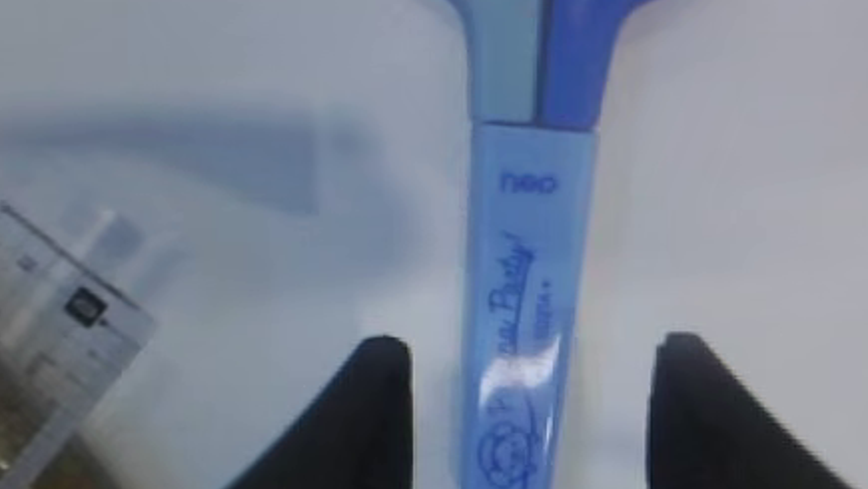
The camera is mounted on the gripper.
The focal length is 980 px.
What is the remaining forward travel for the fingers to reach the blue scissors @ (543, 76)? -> 0.044 meters.
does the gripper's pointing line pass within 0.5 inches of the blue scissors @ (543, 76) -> No.
